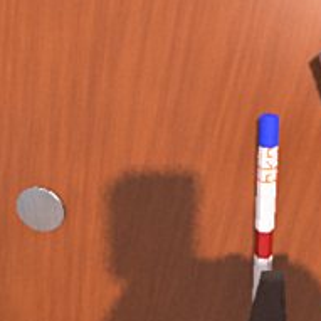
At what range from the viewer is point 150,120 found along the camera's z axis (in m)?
0.159

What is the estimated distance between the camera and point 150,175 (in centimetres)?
16.8

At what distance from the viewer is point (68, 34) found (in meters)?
0.158

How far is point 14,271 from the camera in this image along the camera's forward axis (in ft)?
0.689

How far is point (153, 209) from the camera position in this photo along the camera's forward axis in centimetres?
17.3

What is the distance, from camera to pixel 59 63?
6.45 inches

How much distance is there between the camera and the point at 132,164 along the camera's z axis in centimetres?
16.9
